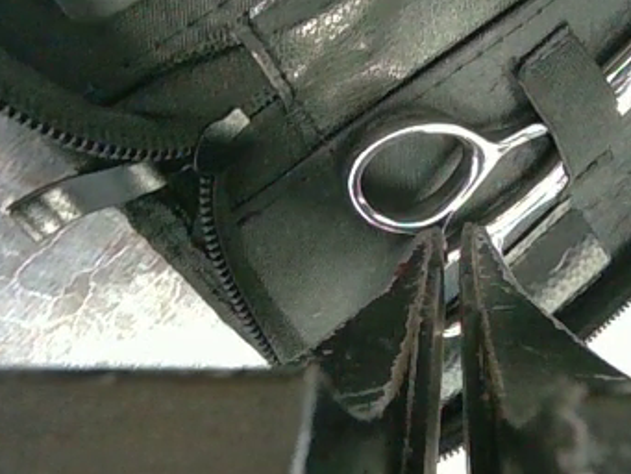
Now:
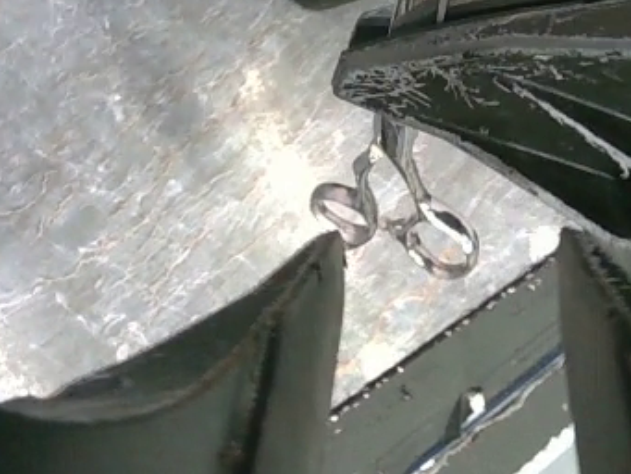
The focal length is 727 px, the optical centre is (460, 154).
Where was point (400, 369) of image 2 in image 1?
out of view
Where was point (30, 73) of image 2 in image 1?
out of view
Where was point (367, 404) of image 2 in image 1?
out of view
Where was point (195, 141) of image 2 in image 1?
out of view
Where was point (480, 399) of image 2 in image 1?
out of view
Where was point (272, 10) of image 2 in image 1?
out of view
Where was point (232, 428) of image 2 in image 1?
on the gripper
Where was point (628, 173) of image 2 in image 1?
out of view
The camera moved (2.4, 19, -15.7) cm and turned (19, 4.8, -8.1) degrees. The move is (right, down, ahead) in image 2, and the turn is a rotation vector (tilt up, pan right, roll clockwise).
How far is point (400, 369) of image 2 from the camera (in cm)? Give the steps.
In image 1: out of view, so can't triangulate
Depth by eye ≈ 37.7 cm
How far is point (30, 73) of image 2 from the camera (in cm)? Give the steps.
In image 1: out of view, so can't triangulate
Depth by eye ≈ 25.9 cm
